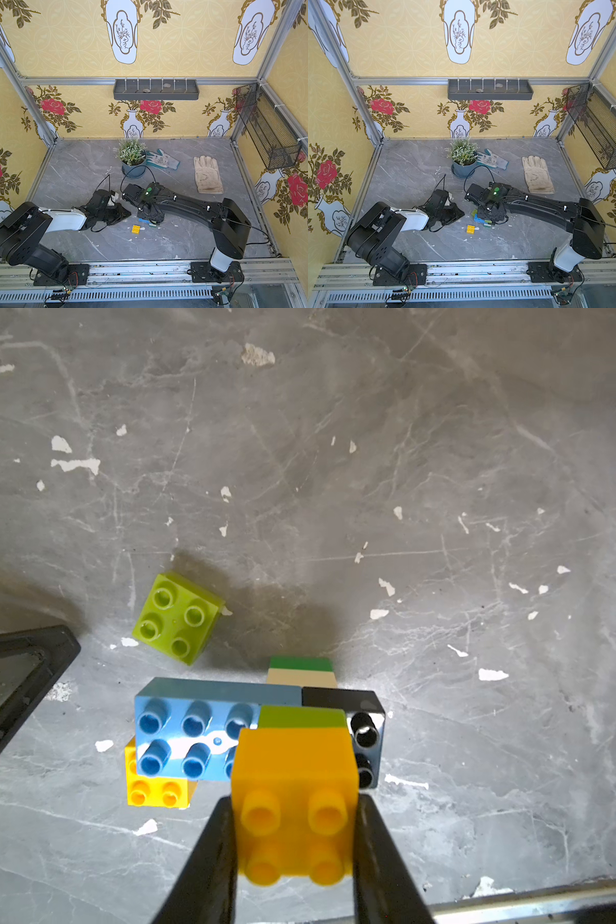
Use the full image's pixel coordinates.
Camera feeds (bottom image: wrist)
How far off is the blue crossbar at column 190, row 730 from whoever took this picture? 0.132 metres.
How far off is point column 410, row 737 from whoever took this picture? 0.200 metres.
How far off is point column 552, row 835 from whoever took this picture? 0.217 metres.
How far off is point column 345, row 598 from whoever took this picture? 0.185 metres.
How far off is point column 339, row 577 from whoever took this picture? 0.182 metres.
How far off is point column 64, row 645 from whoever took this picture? 0.169 metres.
